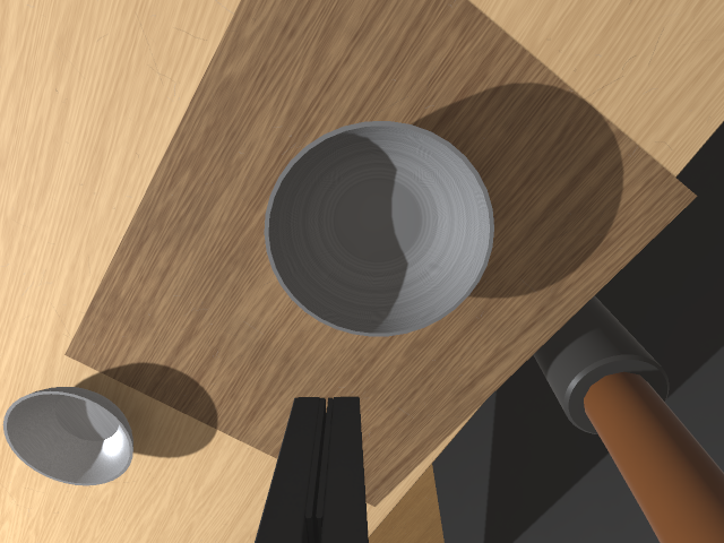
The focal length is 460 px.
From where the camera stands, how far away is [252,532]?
20.27 inches

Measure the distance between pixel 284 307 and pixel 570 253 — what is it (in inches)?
9.36

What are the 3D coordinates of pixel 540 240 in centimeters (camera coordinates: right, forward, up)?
(14.0, 36.1, 2.4)

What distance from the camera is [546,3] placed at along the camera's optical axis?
0.961 ft

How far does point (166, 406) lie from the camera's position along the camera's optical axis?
439 millimetres

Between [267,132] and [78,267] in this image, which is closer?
[267,132]

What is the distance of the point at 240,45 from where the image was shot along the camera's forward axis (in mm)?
305

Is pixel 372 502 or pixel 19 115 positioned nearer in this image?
pixel 19 115

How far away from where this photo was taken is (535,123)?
0.324 metres

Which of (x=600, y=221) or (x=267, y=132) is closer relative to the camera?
(x=267, y=132)

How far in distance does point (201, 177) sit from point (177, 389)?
0.208 meters

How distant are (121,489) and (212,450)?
0.119 m

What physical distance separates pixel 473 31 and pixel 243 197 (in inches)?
7.79

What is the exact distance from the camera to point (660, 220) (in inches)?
13.88

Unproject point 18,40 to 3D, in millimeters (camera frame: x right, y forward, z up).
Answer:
(-229, 306, 154)

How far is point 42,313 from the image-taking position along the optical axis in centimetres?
39.7

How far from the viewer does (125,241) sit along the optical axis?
0.366 metres

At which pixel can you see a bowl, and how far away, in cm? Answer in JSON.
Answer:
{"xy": [379, 229], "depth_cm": 35.5}
